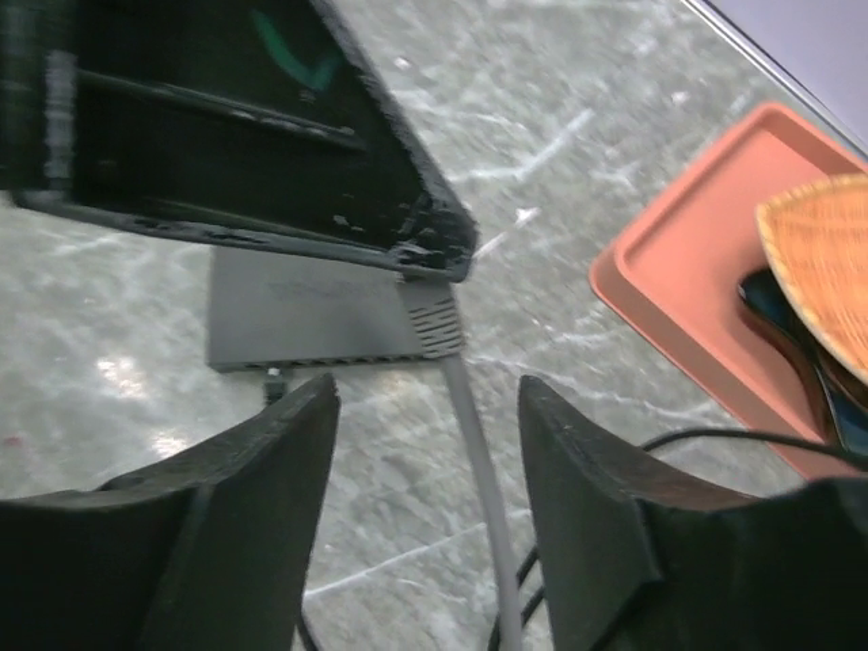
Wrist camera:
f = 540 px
Which horizontal direction in the image must a gripper holding the grey ribbed plug @ <434, 319> go to deliver it to the black lead @ <273, 384>, right or left? Answer: left
Moving the black lead @ <273, 384> and the grey ribbed plug @ <434, 319> only sideways so that one eclipses the other as seen from the camera, which gets eclipsed, the black lead @ <273, 384> or the grey ribbed plug @ <434, 319>? Answer: the black lead
Moving rightward in the image from the black lead @ <273, 384>, is the gripper heading toward or away from the grey ribbed plug @ <434, 319>? Answer: toward
Which fits the blank to make this true, farther from or closer to: 'the grey ribbed plug @ <434, 319> is ___ the camera than the black lead @ <273, 384>'? Answer: closer to
